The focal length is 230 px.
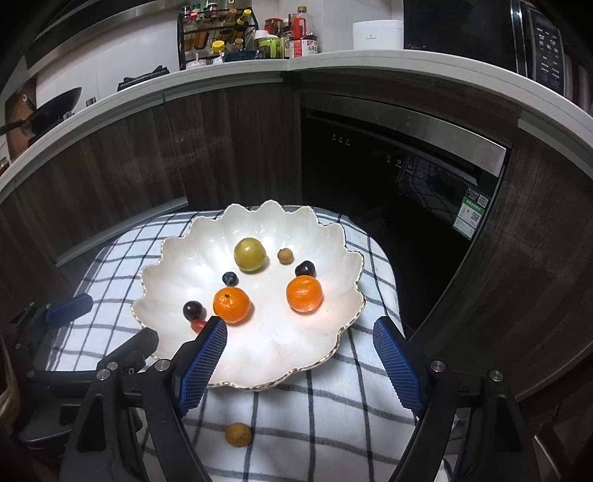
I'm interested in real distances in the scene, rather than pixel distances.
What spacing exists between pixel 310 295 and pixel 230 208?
201mm

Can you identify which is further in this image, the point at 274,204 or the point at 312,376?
the point at 274,204

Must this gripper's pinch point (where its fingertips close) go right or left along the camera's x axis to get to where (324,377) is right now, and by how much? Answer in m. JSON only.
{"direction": "right", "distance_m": 0.026}

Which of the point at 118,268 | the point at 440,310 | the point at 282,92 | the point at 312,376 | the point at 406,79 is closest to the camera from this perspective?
the point at 312,376

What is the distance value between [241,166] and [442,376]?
0.759 meters

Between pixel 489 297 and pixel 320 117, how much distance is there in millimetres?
611

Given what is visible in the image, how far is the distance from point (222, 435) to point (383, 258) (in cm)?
34.5

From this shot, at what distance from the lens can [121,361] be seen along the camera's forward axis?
9.0cm

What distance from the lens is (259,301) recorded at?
0.301m

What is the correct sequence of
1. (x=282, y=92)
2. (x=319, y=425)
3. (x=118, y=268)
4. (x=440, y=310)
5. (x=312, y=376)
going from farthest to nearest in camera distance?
(x=282, y=92) → (x=440, y=310) → (x=118, y=268) → (x=312, y=376) → (x=319, y=425)

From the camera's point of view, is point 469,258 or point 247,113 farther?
point 247,113

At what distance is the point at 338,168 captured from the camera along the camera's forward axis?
60.2cm

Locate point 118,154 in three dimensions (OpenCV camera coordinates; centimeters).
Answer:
(-51.7, -28.9, 45.0)

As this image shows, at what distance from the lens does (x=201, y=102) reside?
496 mm

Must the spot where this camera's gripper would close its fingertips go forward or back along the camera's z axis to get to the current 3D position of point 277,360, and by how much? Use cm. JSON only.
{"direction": "forward", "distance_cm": 10.0}

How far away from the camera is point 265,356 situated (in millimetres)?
240

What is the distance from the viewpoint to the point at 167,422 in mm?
46

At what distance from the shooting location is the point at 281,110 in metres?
0.634

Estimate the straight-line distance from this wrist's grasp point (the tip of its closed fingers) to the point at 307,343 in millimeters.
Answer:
130

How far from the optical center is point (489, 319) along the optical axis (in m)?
0.313

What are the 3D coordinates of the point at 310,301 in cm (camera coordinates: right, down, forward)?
(1.3, 5.5, 26.8)

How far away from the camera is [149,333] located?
12.1 cm

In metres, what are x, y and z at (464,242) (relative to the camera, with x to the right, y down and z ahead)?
(0.300, -0.024, 0.336)

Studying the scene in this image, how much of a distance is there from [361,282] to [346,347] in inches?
4.12

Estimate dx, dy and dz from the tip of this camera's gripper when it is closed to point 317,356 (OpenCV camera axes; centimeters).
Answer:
(1.5, 5.6, 6.6)

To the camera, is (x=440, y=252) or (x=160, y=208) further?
(x=160, y=208)

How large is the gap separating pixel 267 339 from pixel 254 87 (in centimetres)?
67.7
